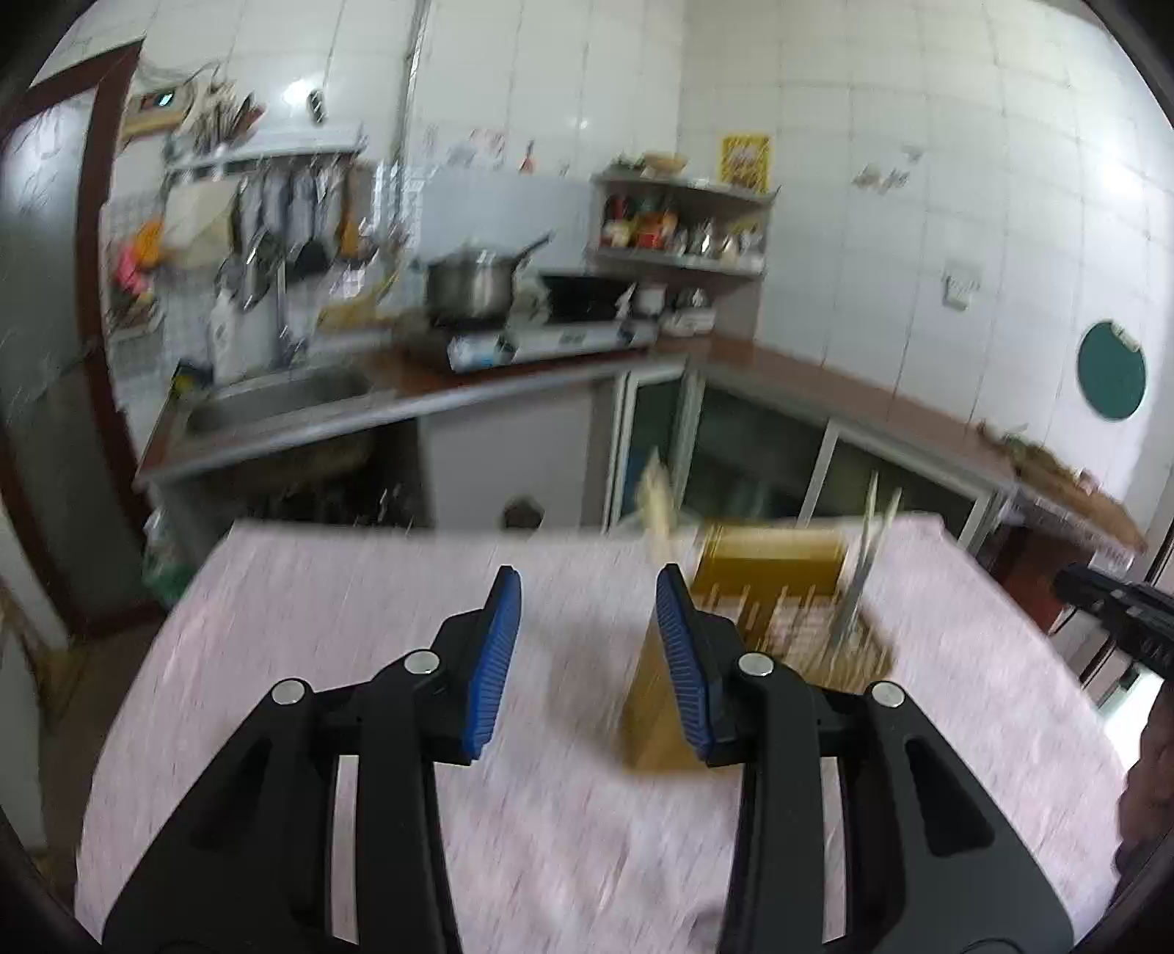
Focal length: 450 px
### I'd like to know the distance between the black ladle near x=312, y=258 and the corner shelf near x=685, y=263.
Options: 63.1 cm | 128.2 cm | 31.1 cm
128.2 cm

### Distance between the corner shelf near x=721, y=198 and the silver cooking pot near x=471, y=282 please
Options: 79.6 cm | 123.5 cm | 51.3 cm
123.5 cm

